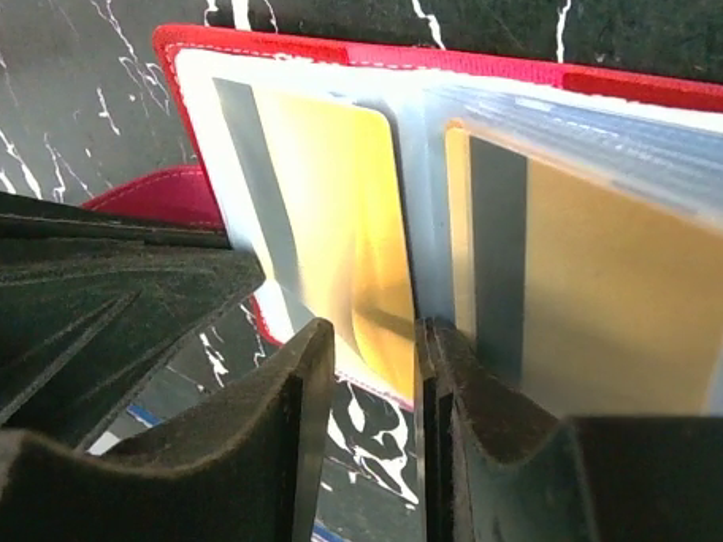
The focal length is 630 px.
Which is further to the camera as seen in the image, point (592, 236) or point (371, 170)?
point (371, 170)

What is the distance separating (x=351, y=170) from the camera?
134 millimetres

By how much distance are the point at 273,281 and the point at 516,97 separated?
0.10m

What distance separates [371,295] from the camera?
0.15m

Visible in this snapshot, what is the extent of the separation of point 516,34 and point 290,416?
0.232 feet

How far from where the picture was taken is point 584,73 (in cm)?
9.3

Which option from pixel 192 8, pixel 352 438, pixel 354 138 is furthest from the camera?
pixel 352 438

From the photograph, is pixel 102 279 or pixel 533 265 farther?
pixel 102 279

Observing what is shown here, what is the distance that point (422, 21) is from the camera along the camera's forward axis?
0.11 m

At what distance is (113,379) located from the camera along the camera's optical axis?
0.17 metres

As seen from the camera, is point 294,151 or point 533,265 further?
point 294,151

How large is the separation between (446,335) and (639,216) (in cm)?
4.9

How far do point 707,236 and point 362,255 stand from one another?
0.08m

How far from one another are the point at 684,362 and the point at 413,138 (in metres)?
0.06

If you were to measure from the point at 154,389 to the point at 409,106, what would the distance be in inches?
10.59

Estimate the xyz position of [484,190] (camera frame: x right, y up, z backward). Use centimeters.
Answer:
(2.2, 1.5, -11.2)

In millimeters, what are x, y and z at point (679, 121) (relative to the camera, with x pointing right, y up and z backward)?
(45, 21, -85)

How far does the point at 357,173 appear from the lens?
0.13 metres

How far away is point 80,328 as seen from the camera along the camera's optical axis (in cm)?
15.3

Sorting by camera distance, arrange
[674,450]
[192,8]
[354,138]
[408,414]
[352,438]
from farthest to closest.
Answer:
[352,438]
[408,414]
[192,8]
[354,138]
[674,450]

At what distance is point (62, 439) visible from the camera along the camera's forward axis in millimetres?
160

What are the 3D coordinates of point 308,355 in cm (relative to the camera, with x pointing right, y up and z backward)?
(-1.0, -1.6, -11.8)

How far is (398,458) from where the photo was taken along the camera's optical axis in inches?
8.08
